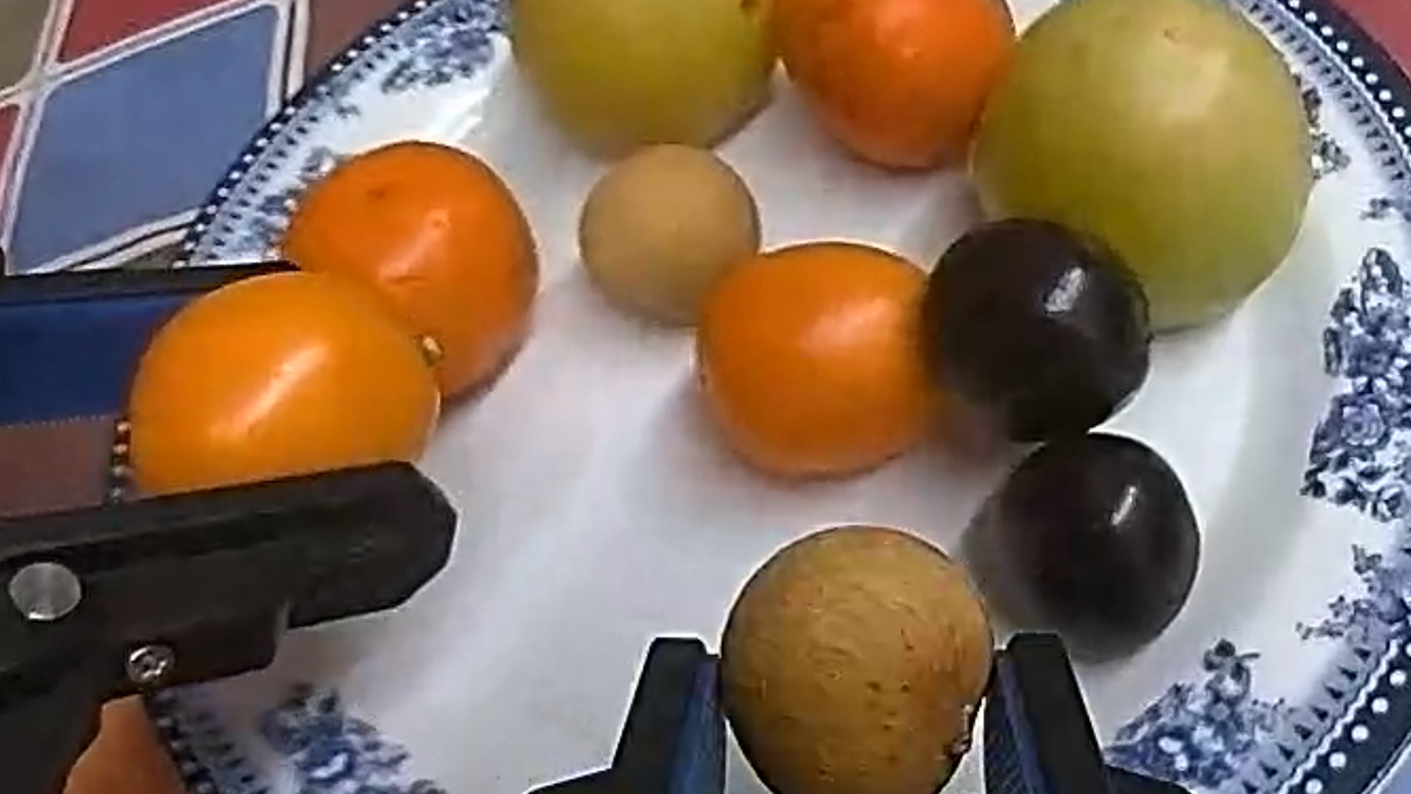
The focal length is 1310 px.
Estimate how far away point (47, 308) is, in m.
0.13
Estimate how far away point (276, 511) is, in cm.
12.1
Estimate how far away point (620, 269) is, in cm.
19.1
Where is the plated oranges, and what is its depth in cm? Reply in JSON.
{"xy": [424, 257], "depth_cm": 17.8}
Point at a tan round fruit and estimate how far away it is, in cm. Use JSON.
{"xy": [857, 680], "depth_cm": 10.9}
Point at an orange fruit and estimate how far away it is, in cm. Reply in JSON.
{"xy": [280, 384], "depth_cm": 13.2}
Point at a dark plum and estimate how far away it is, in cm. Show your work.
Location: (1090, 543)
Endpoints: (1012, 468), (1169, 626)
Span in pixels = √((1169 − 1012)² + (626 − 468)²) = 223 px
Actual span ≈ 2.7 cm
Distance = focal length × actual span / span in pixels = 1310 × 2.7 / 223 = 15.9 cm
